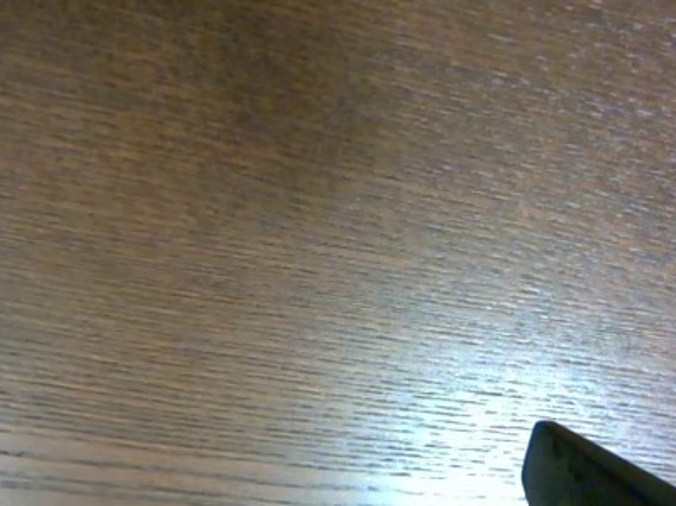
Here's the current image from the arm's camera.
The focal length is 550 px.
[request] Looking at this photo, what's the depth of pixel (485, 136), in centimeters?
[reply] around 13.3 centimeters
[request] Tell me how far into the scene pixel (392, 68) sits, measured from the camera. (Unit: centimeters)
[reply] around 12.5 centimeters
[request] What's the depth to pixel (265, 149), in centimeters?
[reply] around 12.6 centimeters
